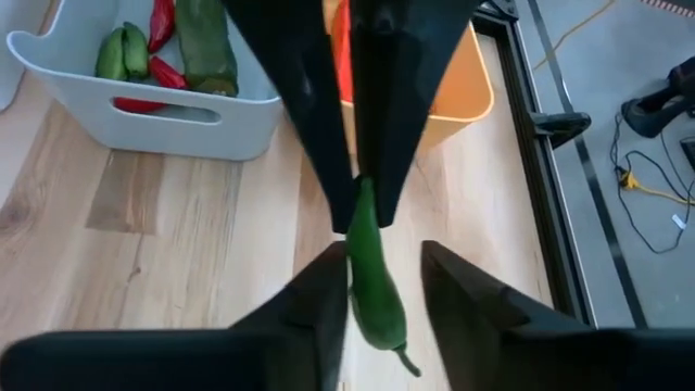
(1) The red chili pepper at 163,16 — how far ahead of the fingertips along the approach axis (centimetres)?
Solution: 21 centimetres.
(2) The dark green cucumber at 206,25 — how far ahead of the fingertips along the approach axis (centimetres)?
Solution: 20 centimetres.
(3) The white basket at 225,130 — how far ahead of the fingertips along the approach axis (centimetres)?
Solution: 13 centimetres.
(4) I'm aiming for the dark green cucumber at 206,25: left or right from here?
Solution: Left.
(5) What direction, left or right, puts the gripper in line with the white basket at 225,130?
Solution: Left.
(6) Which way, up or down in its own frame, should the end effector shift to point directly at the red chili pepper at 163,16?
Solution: Up.
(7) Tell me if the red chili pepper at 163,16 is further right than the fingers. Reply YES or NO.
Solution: NO.
